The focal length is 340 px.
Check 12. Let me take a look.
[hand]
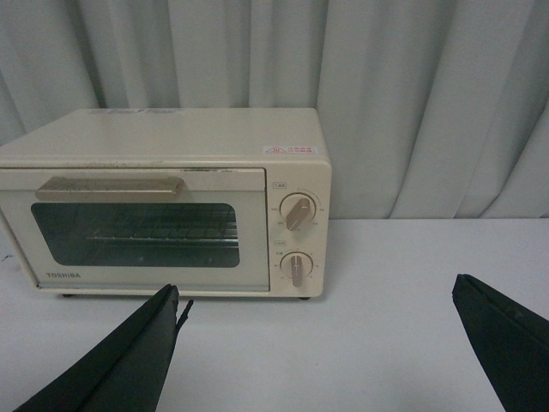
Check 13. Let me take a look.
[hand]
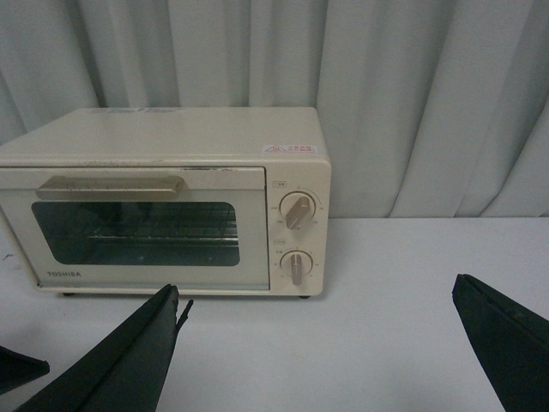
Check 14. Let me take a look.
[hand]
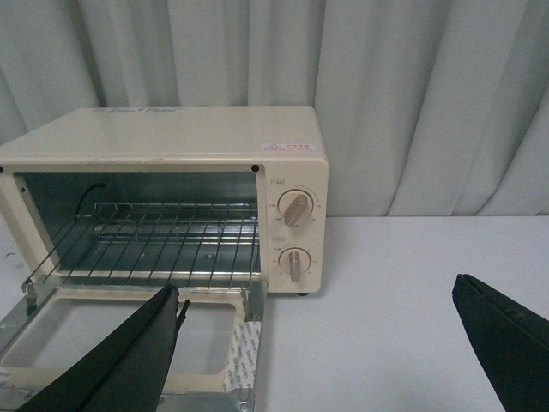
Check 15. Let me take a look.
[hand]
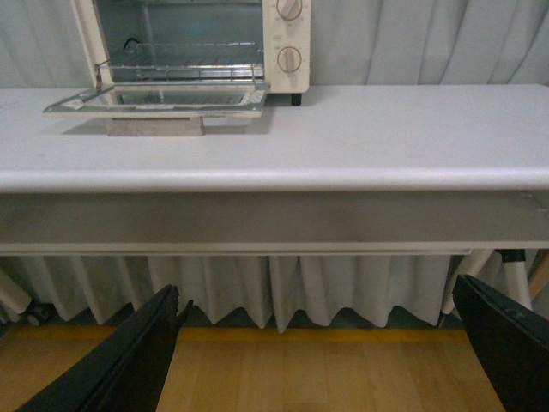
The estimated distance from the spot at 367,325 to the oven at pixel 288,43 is 0.816 metres.
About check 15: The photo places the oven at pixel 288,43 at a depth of 0.540 metres.
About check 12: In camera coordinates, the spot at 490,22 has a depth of 0.405 metres.
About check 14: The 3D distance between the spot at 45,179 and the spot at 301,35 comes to 0.368 metres.
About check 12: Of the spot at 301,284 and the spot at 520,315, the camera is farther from the spot at 301,284.
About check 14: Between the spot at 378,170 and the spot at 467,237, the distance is 0.189 metres.
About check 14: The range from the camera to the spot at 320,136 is 0.382 metres.
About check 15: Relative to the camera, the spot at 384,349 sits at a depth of 0.957 metres.
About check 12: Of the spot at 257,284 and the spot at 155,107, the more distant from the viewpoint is the spot at 155,107.
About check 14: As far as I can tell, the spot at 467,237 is 0.570 metres from the camera.
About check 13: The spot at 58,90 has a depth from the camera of 0.486 metres.
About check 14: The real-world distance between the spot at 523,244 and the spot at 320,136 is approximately 0.418 metres.
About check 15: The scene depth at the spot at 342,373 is 0.906 metres.
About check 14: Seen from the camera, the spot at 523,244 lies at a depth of 0.553 metres.
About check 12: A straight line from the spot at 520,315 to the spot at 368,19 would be 0.435 metres long.
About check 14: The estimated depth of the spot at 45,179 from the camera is 0.401 metres.
